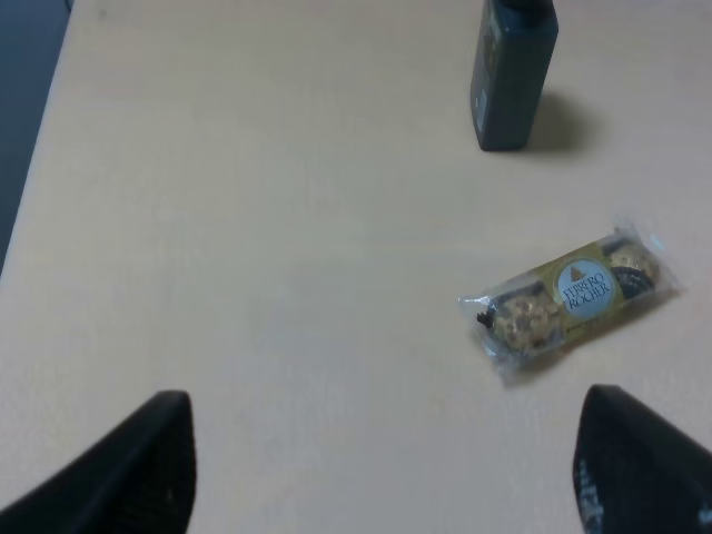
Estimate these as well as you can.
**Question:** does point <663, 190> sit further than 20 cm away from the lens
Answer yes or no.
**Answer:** yes

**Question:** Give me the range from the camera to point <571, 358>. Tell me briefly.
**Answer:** Maybe 39.3 cm.

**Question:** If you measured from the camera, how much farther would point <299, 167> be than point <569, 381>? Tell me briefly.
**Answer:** About 11.4 cm.

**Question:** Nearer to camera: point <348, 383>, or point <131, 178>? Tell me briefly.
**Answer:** point <348, 383>

